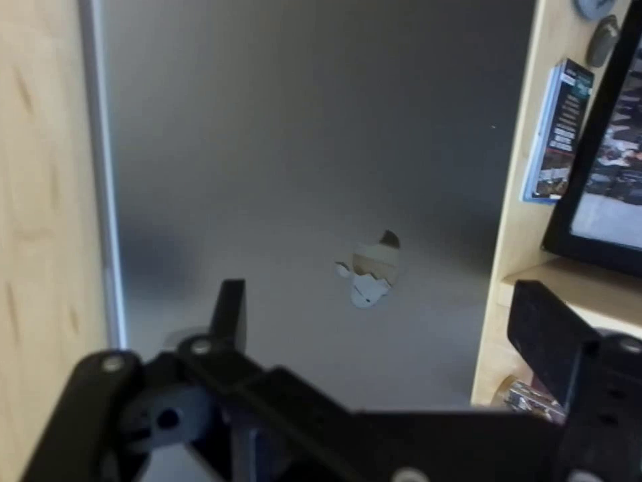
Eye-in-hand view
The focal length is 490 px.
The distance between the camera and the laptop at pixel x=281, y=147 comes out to 194 mm.
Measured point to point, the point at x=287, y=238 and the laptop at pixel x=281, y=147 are 38 mm apart.
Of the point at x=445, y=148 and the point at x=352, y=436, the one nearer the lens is the point at x=352, y=436.
